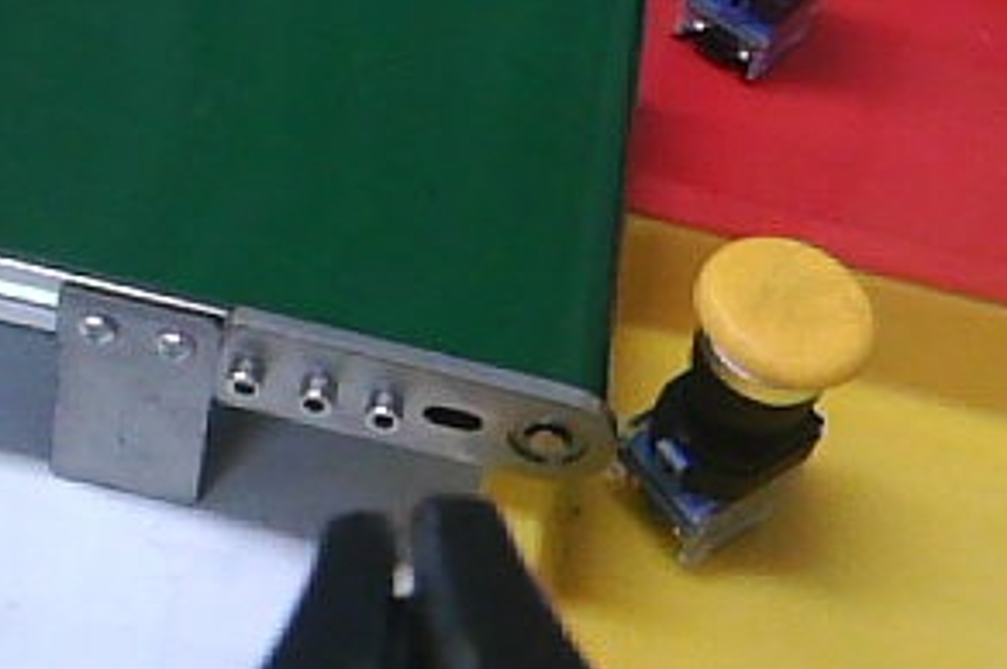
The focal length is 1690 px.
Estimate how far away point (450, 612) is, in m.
0.096
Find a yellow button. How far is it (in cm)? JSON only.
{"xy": [784, 318], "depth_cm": 34.7}
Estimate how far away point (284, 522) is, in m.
0.386
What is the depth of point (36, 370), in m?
0.399
